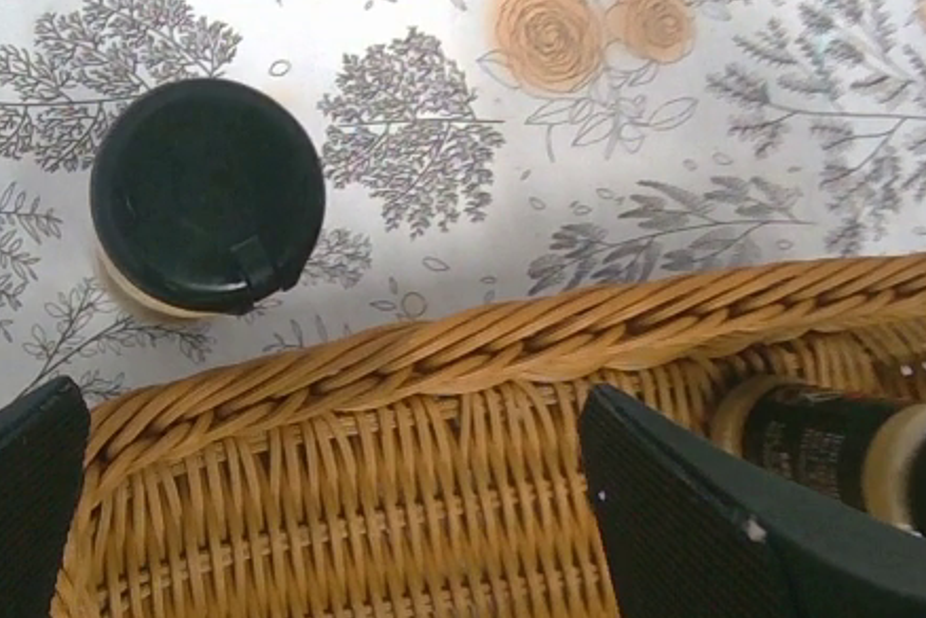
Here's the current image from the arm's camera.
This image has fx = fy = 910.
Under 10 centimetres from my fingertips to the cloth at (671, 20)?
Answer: no
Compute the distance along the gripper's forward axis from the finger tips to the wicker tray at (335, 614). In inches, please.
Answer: 0.4
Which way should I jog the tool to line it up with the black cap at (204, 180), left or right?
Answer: left
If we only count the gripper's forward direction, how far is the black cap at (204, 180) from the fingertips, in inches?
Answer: 1.2
